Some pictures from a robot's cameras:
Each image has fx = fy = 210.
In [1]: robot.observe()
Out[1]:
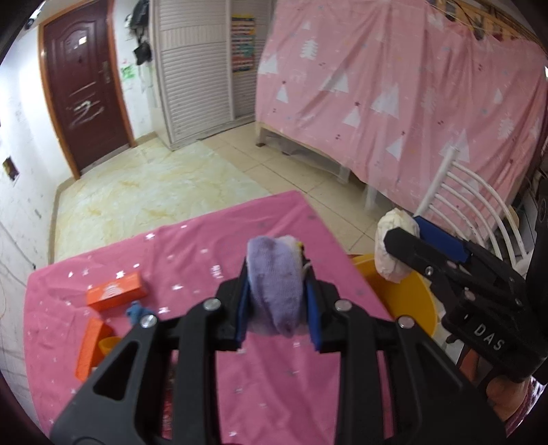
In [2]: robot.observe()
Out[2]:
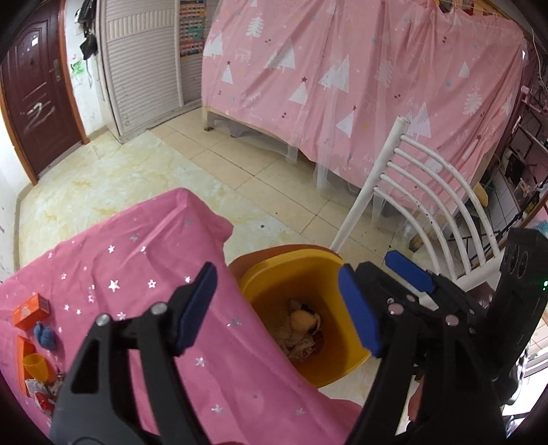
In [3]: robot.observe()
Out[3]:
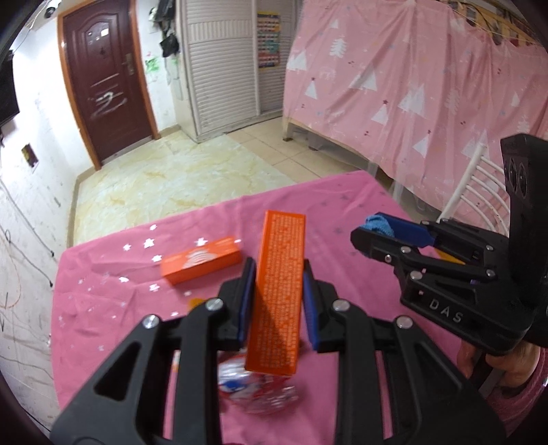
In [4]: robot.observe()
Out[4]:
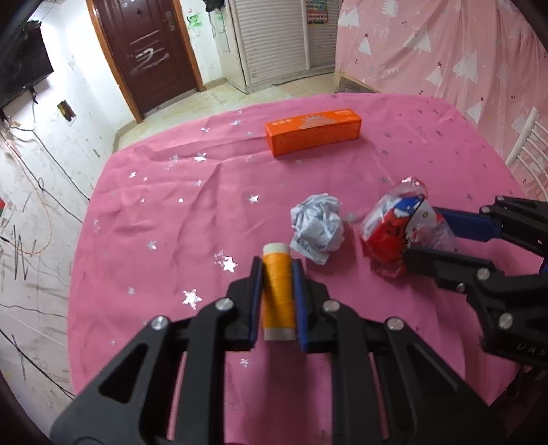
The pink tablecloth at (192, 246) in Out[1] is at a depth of 10.5 inches.
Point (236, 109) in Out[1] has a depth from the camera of 86.2 inches.
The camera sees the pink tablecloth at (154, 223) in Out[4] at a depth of 6.3 inches.
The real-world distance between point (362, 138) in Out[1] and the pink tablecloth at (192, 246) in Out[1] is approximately 49.8 inches.
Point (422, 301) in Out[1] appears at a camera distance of 13.6 inches.
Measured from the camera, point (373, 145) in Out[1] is 45.9 inches away.
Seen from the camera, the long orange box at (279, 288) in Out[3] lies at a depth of 4.0 inches.
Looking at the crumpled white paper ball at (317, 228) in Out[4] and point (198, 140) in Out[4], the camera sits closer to the crumpled white paper ball at (317, 228) in Out[4].
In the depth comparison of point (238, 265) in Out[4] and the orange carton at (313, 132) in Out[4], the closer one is point (238, 265) in Out[4].
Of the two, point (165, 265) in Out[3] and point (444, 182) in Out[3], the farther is point (444, 182) in Out[3].
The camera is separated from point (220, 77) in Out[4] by 82.4 inches.
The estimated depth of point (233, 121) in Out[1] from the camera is 87.7 inches.
